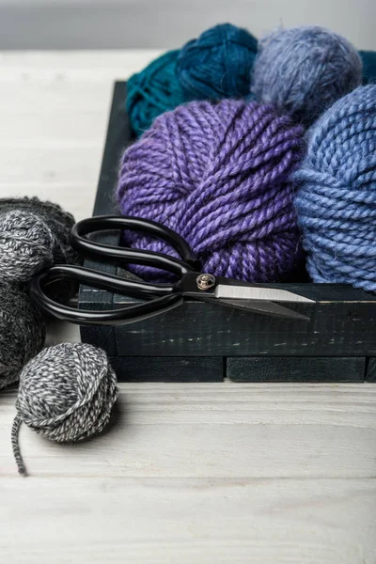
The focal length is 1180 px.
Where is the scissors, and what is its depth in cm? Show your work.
Position in the image: (142, 289)
Edges: (40, 272), (311, 300)
Span in pixels = sqrt((311 - 40)^2 + (300 - 272)^2) = 272 px
Physical span: about 17.4 cm
Depth = focal length * physical span / span in pixels = 1180 * 17.4 / 272 = 75.5 cm
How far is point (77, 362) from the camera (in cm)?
73.9
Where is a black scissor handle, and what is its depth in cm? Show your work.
Position in the image: (108, 284)
Edges: (29, 289), (181, 303)
Span in pixels = sqrt((181 - 29)^2 + (303 - 289)^2) = 153 px
Physical span: about 9.8 cm
Depth = focal length * physical span / span in pixels = 1180 * 9.8 / 153 = 75.6 cm
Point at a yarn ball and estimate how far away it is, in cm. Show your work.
Position in the image: (218, 186)
Edges: (148, 130), (297, 256)
Span in pixels = sqrt((297 - 148)^2 + (256 - 130)^2) = 195 px
Physical span: about 13.0 cm
Depth = focal length * physical span / span in pixels = 1180 * 13.0 / 195 = 78.7 cm
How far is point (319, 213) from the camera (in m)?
0.762
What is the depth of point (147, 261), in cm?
78.3
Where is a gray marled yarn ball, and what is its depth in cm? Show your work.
Position in the image: (65, 394)
Edges: (13, 451), (104, 352)
Span in pixels = sqrt((104 - 13)^2 + (451 - 352)^2) = 134 px
Physical span: about 8.3 cm
Depth = focal length * physical span / span in pixels = 1180 * 8.3 / 134 = 73.1 cm
